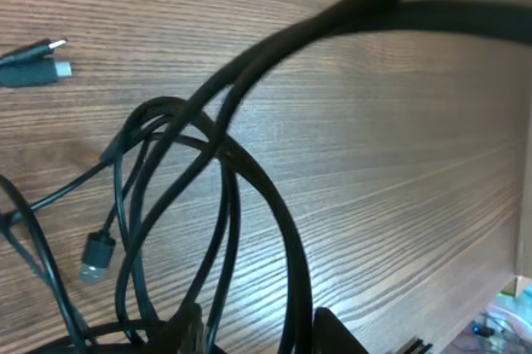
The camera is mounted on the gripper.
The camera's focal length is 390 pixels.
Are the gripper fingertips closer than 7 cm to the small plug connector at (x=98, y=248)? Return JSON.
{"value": false}
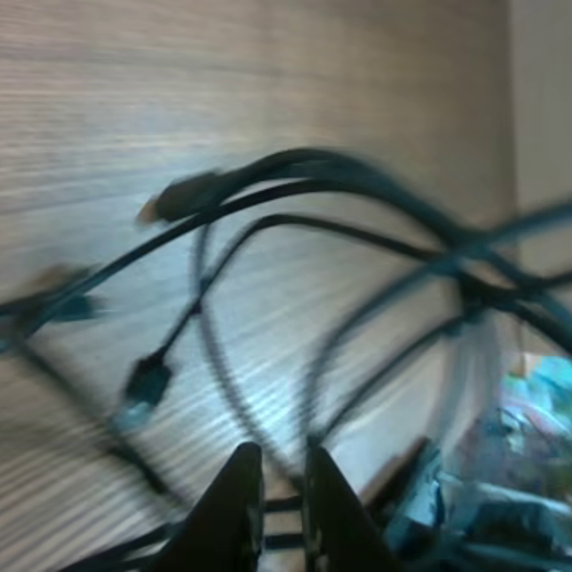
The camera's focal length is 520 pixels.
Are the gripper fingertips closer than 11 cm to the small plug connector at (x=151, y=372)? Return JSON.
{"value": false}
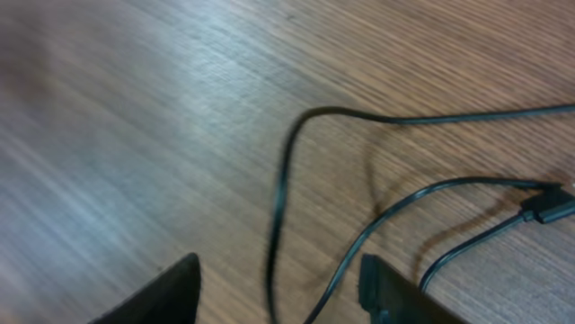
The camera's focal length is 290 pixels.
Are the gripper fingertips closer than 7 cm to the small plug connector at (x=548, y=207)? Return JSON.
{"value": false}
